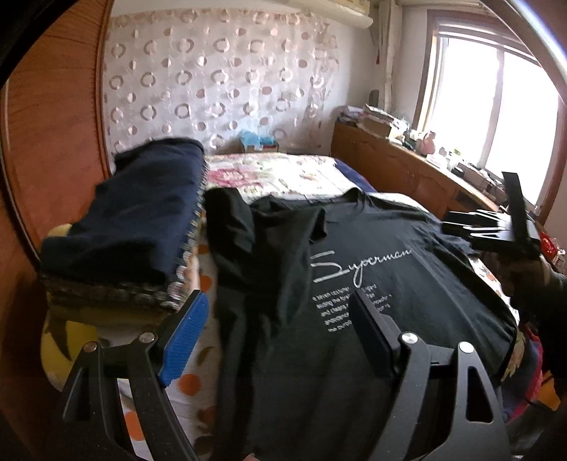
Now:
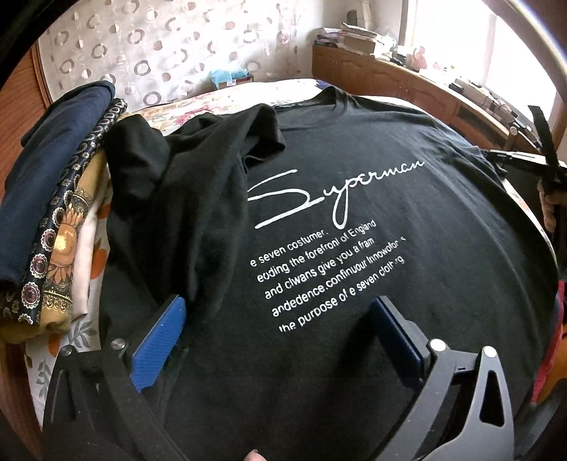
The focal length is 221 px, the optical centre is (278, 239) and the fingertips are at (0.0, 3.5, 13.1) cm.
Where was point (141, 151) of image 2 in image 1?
[241, 218]
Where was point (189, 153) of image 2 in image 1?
[276, 230]
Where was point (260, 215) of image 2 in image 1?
[315, 275]
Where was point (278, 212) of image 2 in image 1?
[324, 275]
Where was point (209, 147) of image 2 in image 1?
[292, 231]
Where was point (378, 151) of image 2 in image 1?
[382, 242]
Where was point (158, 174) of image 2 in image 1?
[253, 238]
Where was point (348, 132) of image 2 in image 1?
[364, 227]
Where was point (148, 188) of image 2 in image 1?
[248, 245]
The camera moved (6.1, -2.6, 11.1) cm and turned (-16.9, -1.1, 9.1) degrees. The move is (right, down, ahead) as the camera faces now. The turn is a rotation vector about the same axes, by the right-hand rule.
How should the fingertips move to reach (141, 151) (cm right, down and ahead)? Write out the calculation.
In image 1: (241, 218)
Lens distortion: too large to triangulate
Depth ≈ 14.9 cm
Right of the camera ≈ -11.5 cm
Down from the camera ≈ -7.4 cm
From the fingertips = (right, down, depth) − fingertips = (-11.5, -7.4, 14.9) − (0.0, 3.5, 13.1) = (-11.5, -10.9, 1.8) cm
Would the fingertips close on that exact spot? no
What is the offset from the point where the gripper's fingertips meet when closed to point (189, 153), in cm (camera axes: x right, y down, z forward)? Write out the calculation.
In image 1: (276, 230)
Lens distortion: too large to triangulate
Depth ≈ 14.8 cm
Right of the camera ≈ -6.7 cm
Down from the camera ≈ -6.5 cm
From the fingertips = (right, down, depth) − fingertips = (-6.7, -6.5, 14.8) − (0.0, 3.5, 13.1) = (-6.7, -10.0, 1.7) cm
Would the fingertips close on that exact spot? no
